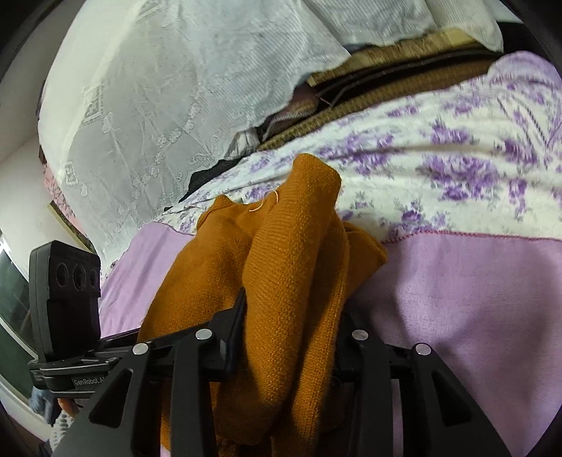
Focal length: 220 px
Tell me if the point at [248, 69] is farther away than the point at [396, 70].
Yep.
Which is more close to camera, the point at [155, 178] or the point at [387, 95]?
The point at [387, 95].
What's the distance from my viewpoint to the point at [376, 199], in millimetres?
172mm.
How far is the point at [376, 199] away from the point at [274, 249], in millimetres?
121mm.
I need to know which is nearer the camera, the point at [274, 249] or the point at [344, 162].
The point at [274, 249].
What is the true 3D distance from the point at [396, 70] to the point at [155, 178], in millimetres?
776mm.
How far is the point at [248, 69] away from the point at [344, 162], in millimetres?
349mm.
